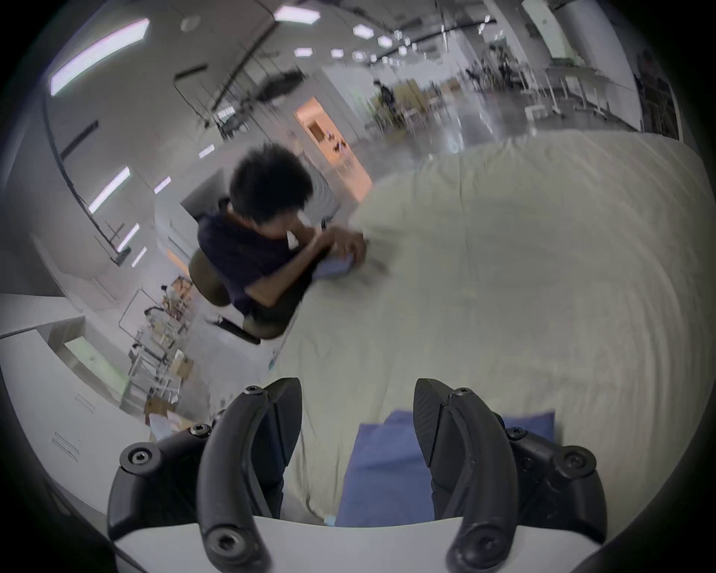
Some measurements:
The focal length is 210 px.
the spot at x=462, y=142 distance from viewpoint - 84 in
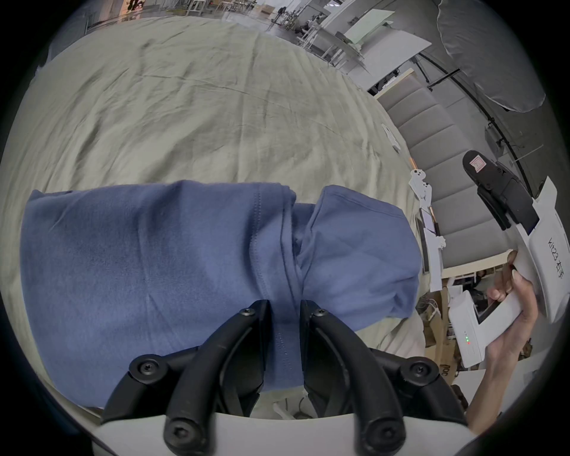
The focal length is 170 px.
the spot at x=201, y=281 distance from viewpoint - 4 in
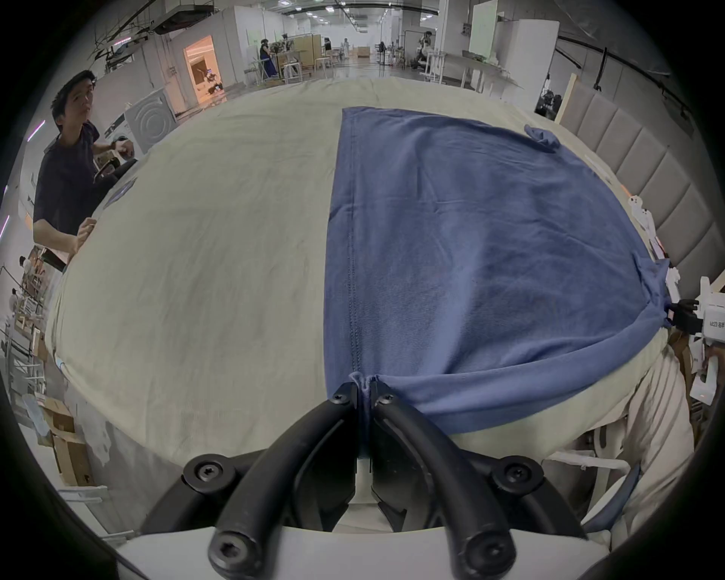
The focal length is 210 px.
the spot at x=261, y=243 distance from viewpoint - 6 in
